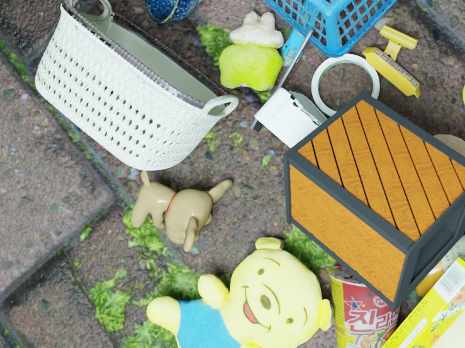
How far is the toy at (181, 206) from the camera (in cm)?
77.7
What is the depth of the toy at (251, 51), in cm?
81.7
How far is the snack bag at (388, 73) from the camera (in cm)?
79.2
